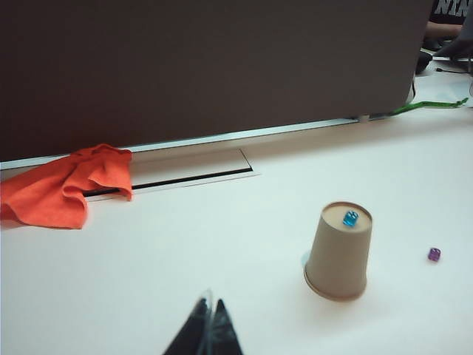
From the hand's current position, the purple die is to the right.
